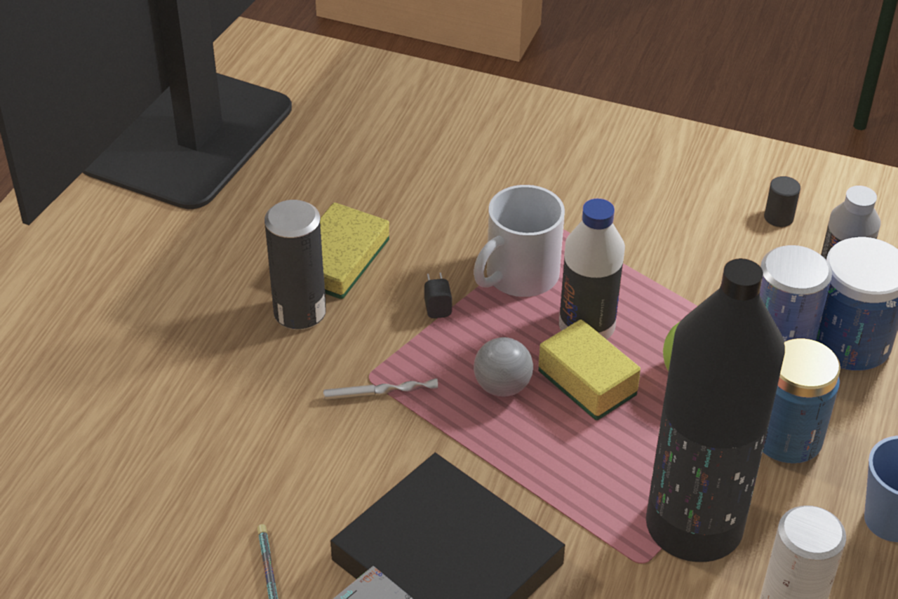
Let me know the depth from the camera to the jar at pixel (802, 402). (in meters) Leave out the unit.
1.40
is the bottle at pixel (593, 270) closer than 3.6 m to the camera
yes
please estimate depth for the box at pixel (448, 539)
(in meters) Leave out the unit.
1.36
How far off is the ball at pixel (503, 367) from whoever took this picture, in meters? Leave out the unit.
1.48
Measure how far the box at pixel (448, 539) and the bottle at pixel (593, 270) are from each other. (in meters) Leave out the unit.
0.31
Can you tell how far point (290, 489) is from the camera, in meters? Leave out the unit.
1.44
